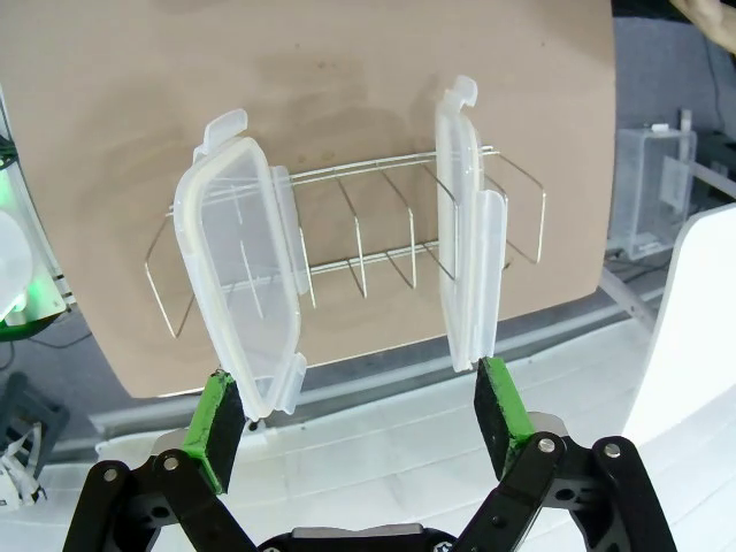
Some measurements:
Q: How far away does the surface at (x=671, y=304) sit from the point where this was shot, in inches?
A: 22.5in.
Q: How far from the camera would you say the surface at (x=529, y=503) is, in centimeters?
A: 7.5cm.
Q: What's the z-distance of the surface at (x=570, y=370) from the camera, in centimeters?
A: 168.3cm.
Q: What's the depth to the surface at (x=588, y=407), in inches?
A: 58.3in.
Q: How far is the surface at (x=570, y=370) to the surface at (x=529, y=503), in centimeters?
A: 184.8cm.
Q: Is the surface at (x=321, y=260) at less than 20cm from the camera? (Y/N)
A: N.
